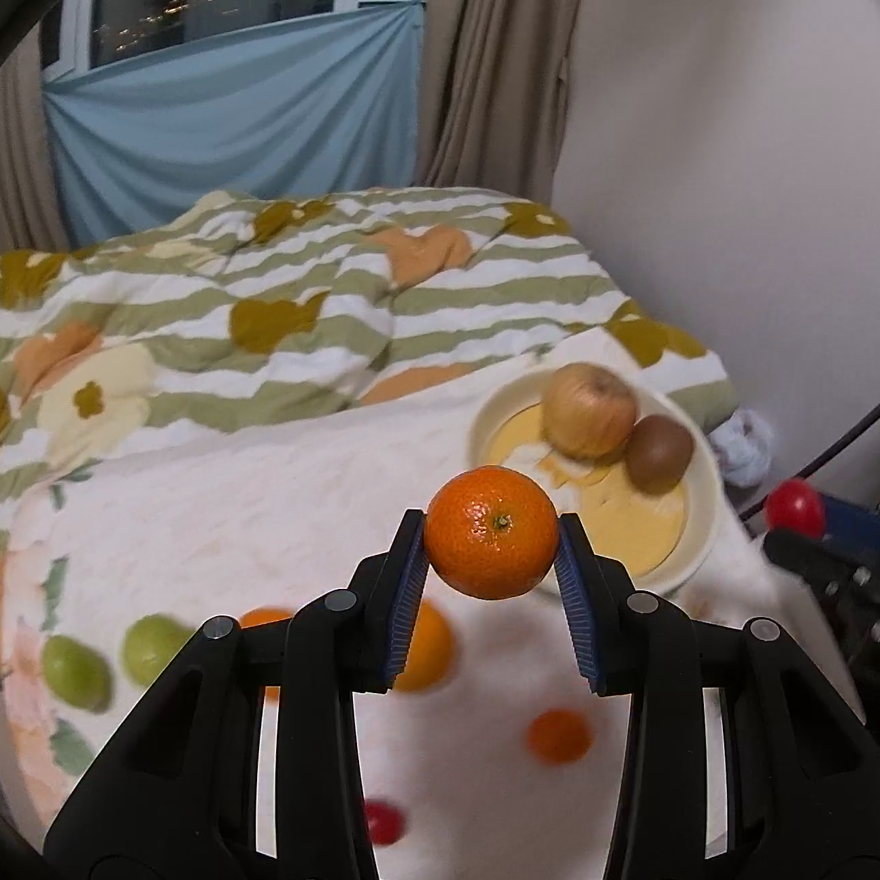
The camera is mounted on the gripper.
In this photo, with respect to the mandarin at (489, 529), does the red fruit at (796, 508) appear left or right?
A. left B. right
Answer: B. right
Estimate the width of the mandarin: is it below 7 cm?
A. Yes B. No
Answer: A. Yes
